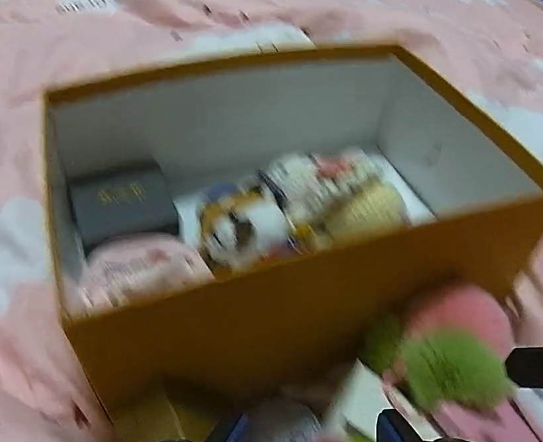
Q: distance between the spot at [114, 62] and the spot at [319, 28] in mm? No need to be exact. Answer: 259 mm
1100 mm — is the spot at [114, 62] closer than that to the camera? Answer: yes
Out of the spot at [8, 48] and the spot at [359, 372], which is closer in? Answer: the spot at [359, 372]
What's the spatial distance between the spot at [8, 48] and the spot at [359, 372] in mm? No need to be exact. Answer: 626 mm
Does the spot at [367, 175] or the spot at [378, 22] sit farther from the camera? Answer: the spot at [378, 22]
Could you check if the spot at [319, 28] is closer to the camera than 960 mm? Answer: yes
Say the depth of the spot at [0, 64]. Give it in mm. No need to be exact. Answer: 553 mm
